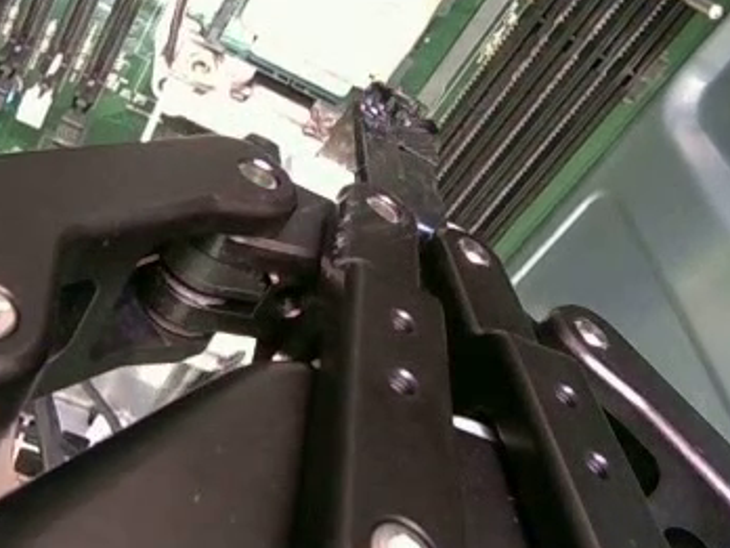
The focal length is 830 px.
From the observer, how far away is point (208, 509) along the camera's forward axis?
2.71 inches

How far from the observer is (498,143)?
0.772 feet

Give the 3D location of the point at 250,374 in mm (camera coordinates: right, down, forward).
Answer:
(-12, 10, 86)

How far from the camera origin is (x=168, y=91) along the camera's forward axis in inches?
8.43

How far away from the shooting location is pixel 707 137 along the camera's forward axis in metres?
0.215

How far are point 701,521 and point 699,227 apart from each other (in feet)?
0.370

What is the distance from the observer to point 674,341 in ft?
0.644

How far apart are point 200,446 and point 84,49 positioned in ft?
0.546

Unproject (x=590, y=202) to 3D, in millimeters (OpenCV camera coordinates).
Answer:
(65, -21, 244)

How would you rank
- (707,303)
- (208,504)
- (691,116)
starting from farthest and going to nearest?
(691,116)
(707,303)
(208,504)

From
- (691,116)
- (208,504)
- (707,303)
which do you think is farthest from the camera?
(691,116)

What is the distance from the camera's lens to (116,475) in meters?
0.067

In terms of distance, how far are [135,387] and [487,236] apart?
5.84 inches

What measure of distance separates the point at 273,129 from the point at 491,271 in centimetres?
11.0

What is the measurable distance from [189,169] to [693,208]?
0.145 metres

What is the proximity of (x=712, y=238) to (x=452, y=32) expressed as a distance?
0.082 metres

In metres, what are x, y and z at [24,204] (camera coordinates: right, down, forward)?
(-0.035, -0.007, 0.082)

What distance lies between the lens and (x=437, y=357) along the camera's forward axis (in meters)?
0.093

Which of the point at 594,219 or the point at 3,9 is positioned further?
the point at 594,219

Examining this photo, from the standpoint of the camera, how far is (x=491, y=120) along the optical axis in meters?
0.231

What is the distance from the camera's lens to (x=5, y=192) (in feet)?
0.270

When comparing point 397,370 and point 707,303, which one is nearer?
point 397,370

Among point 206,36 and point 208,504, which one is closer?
point 208,504
